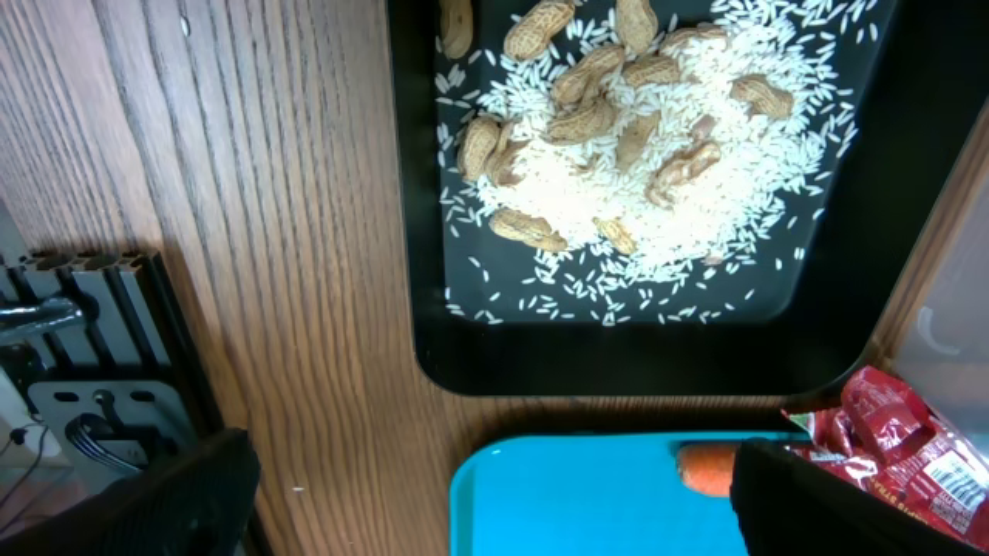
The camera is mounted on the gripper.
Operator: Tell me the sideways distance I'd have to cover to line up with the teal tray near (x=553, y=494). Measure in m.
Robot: From here, 0.036 metres to the right.
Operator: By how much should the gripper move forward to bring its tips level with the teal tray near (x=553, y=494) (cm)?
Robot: Still 14.9 centimetres.
